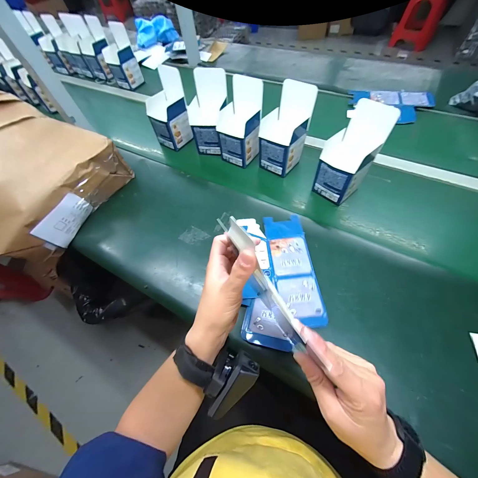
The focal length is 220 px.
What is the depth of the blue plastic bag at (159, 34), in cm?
101.5
